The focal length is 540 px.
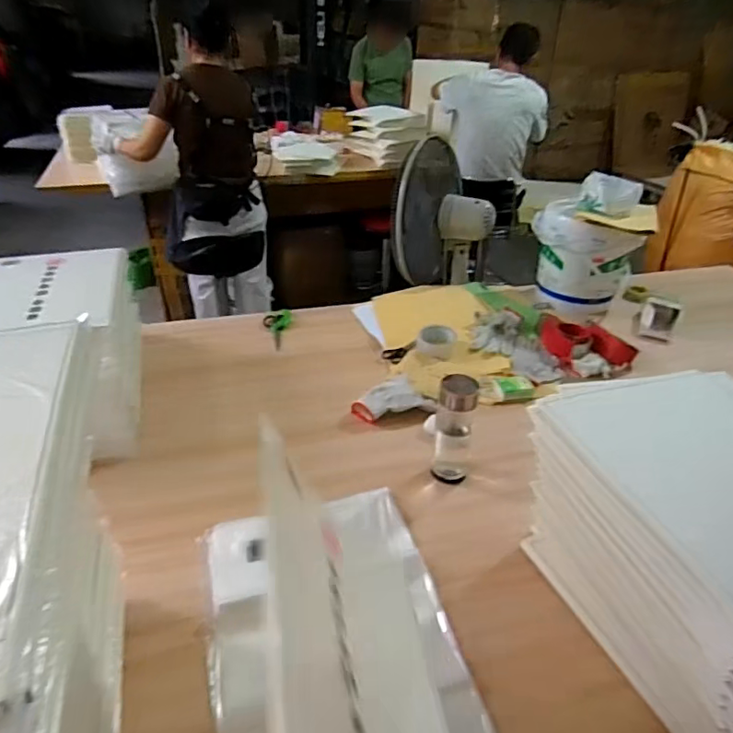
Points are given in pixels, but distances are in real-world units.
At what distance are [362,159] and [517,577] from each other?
7.950ft

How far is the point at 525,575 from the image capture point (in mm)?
721

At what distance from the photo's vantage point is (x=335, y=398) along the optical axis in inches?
44.04

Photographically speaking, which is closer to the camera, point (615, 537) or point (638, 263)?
point (615, 537)

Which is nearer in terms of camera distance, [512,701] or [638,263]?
[512,701]

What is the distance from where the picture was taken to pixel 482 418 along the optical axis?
1036 mm

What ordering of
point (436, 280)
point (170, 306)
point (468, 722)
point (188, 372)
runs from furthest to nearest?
point (170, 306)
point (436, 280)
point (188, 372)
point (468, 722)

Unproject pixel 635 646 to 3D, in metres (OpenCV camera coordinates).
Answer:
(0.313, 0.326, 0.627)

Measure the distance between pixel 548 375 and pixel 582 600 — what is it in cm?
53.9

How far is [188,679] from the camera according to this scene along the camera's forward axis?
65.0cm

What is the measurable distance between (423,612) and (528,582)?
0.144 m

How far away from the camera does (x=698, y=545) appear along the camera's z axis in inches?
20.88

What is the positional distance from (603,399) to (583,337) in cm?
56.5

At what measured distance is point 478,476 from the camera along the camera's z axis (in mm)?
901

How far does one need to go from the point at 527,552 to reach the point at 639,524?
260mm

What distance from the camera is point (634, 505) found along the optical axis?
0.561m

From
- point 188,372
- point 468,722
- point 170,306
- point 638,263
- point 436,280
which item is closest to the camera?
point 468,722

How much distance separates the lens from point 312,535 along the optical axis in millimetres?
531

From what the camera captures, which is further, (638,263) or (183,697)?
(638,263)

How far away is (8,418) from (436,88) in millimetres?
2559

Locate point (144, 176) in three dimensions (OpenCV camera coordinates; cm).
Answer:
(-96.3, -82.4, 233.5)

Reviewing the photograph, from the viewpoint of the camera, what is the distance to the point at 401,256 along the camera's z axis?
4.902 feet

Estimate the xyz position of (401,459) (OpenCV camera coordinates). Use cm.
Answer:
(6.5, 17.0, 98.7)
